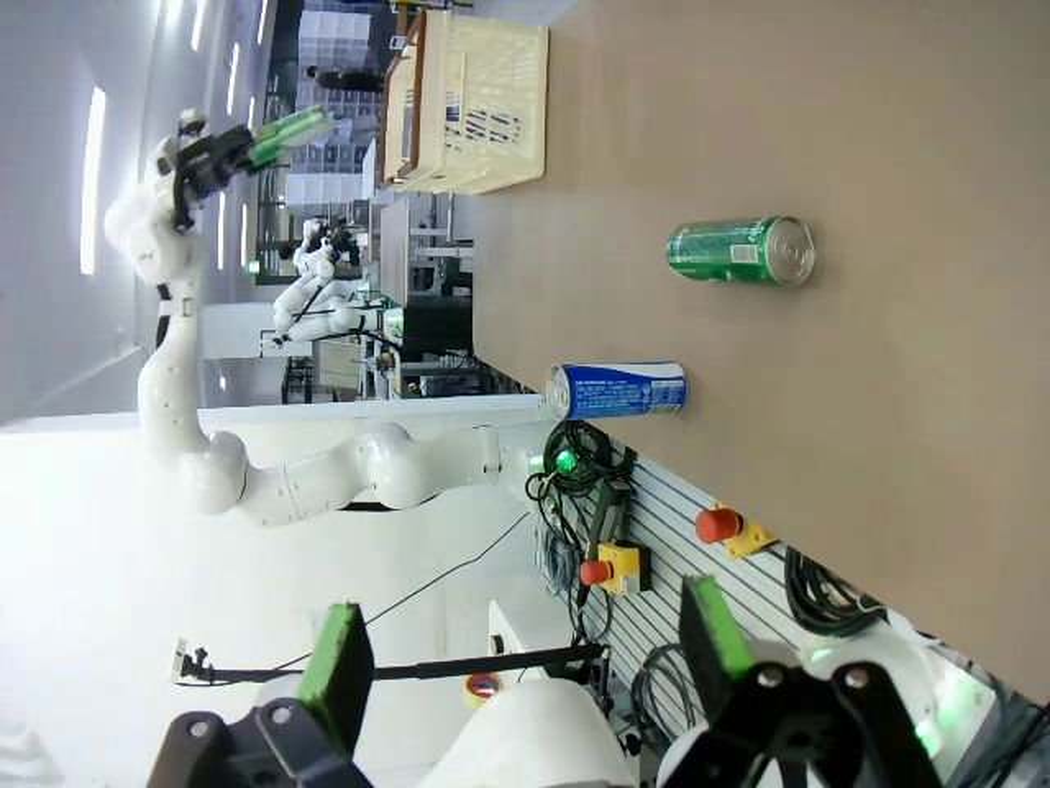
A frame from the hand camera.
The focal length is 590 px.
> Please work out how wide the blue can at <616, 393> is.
Roughly 1.9 inches.
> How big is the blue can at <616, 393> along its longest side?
It's 5.4 inches long.
